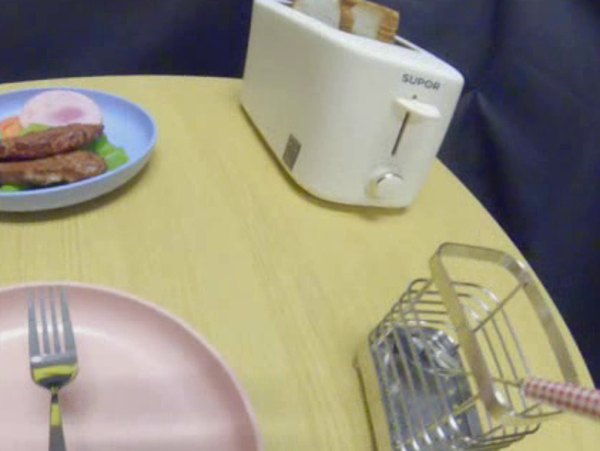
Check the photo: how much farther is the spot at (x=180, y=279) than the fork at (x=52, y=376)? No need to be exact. 0.13 meters
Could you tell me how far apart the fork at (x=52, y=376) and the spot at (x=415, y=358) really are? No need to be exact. 0.18 meters
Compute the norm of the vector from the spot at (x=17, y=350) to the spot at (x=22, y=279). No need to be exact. 0.07 meters
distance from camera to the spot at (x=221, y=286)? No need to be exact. 0.29 meters
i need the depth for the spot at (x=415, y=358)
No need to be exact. 0.23 meters
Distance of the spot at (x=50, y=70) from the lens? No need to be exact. 0.58 meters
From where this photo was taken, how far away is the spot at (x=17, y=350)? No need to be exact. 0.19 meters
